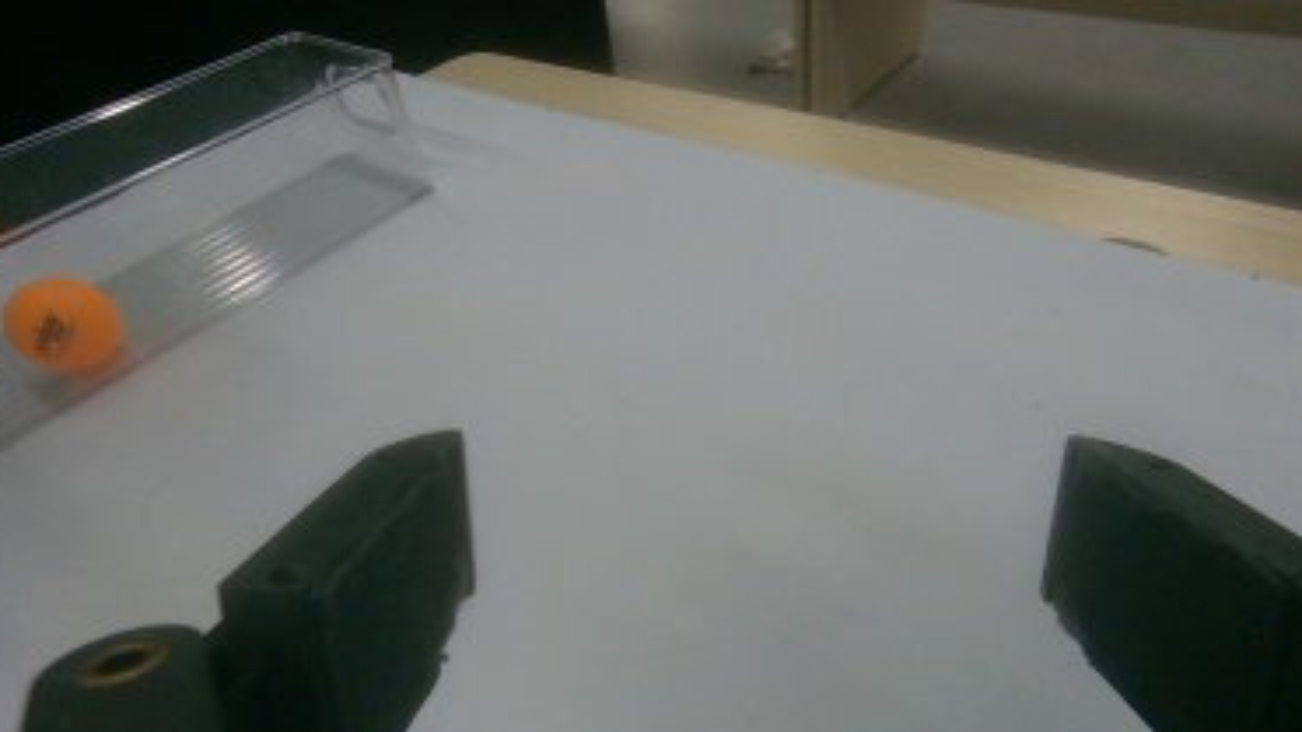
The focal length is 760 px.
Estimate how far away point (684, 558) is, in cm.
24.3
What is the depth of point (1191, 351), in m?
0.282
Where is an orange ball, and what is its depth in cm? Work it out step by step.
Location: (64, 323)
Edges: (63, 278), (63, 369)
Size in the image = 369 - 278 = 91 px
Physical size: about 3.9 cm
Depth = focal length * physical size / size in the image = 760 * 3.9 / 91 = 32.6 cm
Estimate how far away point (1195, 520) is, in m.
0.069
